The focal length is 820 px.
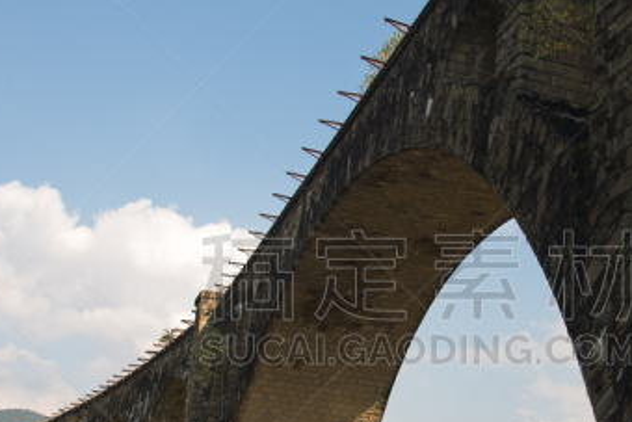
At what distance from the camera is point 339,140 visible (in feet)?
31.1

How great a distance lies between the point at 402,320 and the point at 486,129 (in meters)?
5.13

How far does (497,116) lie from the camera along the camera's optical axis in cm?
546

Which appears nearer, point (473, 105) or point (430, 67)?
point (473, 105)

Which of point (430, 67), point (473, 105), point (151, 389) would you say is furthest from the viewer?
point (151, 389)

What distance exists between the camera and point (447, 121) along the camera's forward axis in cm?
645

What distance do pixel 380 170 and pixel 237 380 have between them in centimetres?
440

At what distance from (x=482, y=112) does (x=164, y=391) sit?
1025 cm

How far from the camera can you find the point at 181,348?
46.2 ft

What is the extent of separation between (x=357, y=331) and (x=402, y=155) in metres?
3.59

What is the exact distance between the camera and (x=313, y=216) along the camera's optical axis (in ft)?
31.6

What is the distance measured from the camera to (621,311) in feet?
11.2

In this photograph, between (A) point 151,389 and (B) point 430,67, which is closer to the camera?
(B) point 430,67

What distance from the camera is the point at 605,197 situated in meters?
3.82

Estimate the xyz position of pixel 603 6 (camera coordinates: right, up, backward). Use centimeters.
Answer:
(153, 108, -438)

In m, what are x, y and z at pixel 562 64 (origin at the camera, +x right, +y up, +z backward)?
(1.64, 0.97, -5.46)

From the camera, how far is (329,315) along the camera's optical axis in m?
10.4

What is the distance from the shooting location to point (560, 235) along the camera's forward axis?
417 cm

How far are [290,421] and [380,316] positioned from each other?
1.95 m

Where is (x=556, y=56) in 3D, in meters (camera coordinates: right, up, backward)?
(1.60, 1.02, -5.45)

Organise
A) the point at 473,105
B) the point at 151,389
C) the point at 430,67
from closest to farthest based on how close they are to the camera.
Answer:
the point at 473,105
the point at 430,67
the point at 151,389

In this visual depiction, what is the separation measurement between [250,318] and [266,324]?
2.49ft
